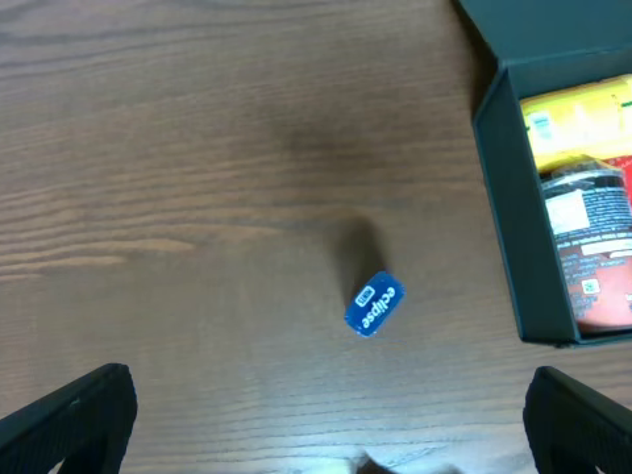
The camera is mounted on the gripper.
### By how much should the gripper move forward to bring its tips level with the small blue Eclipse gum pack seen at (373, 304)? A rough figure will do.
14 cm.

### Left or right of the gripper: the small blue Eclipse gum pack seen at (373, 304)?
Right.

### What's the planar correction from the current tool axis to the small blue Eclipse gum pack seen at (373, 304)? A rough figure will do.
Right: 3 cm, down: 8 cm.

